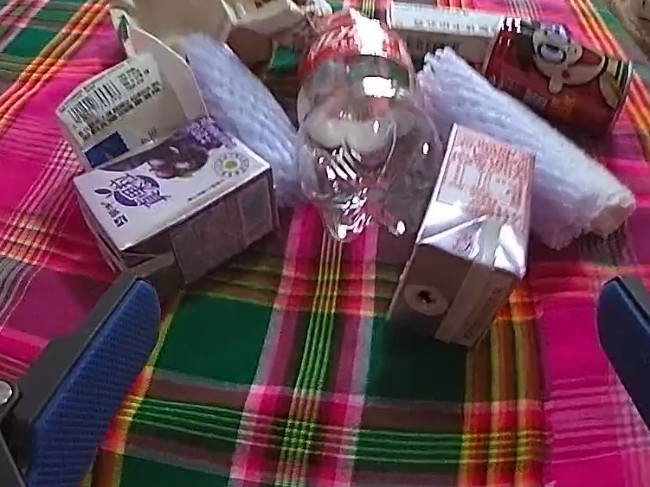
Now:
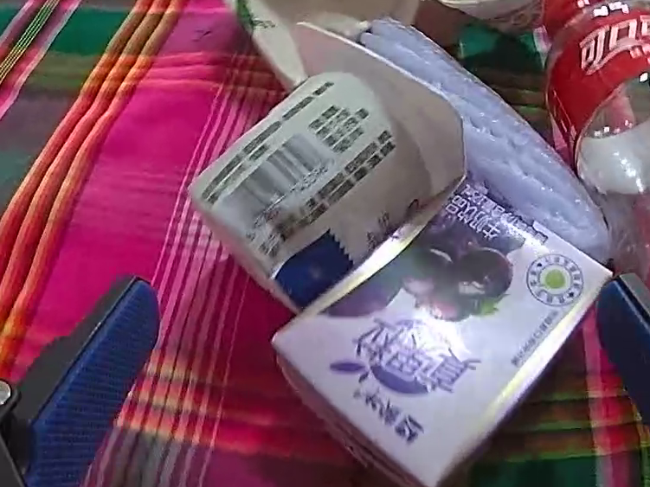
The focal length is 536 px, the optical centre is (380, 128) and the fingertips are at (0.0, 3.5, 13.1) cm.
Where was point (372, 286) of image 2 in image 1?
[131, 160]
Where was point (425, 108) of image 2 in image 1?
[180, 71]
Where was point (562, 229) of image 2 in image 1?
[260, 148]
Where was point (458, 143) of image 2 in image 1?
[195, 92]
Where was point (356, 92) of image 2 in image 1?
[148, 62]
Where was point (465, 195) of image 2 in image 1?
[200, 122]
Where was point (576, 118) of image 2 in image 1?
[302, 94]
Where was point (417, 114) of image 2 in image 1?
[176, 75]
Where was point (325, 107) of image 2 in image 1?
[128, 68]
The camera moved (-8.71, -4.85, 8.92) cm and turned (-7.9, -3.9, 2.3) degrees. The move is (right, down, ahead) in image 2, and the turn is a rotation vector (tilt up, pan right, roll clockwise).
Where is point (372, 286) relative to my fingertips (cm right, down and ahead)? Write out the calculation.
Same point in image 1: (131, 160)
Lens distortion: too large to triangulate
Depth by eye ≈ 12.1 cm
Right of the camera = (x - centre x) × depth / focal length = (372 - 380) × 12.1 / 536 = -0.2 cm
Down from the camera = (y - centre y) × depth / focal length = (286 - 128) × 12.1 / 536 = 3.6 cm
Offset = (right, down, depth) - fingertips = (-0.2, 3.6, 12.1) - (0.0, 3.5, 13.1) = (-0.2, 0.1, -1.0) cm
Between the fingers? yes
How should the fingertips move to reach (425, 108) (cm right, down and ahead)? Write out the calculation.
Same point in image 1: (180, 71)
Lens distortion: too large to triangulate
Depth by eye ≈ 13.7 cm
Right of the camera = (x - centre x) × depth / focal length = (425 - 380) × 13.7 / 536 = 1.2 cm
Down from the camera = (y - centre y) × depth / focal length = (108 - 128) × 13.7 / 536 = -0.5 cm
Offset = (right, down, depth) - fingertips = (1.2, -0.5, 13.7) - (0.0, 3.5, 13.1) = (1.2, -4.0, 0.6) cm
Between the fingers? no
